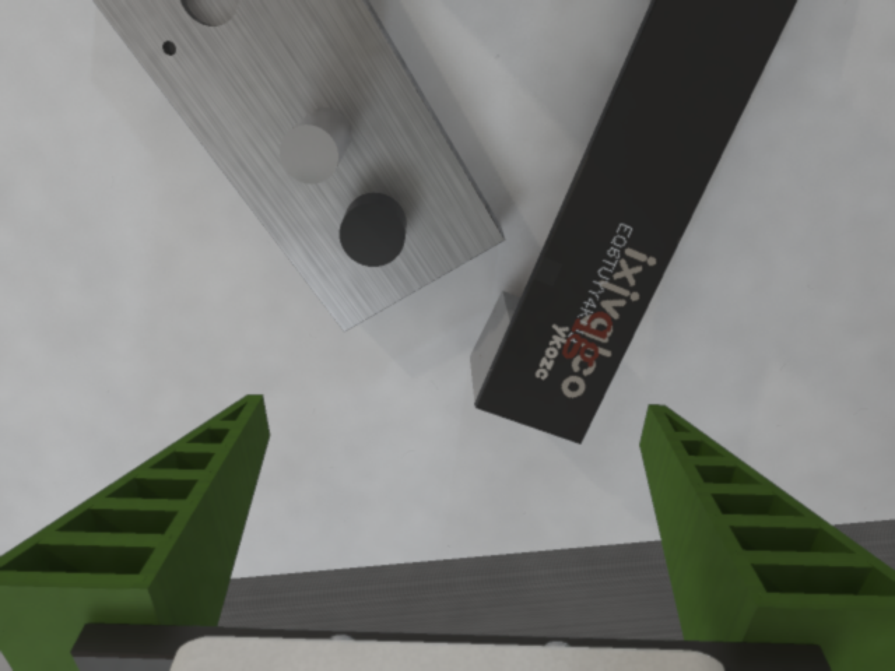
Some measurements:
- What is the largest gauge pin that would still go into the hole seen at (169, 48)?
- 0.2 in
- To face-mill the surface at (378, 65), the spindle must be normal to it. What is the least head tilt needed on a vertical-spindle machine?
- 0°
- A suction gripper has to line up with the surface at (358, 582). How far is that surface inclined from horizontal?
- 90°
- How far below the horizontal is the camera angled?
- 63°
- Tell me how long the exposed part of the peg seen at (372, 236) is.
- 0.6 in
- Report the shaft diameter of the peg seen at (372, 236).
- 0.9 in
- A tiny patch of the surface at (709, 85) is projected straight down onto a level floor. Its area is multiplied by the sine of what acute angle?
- 79°
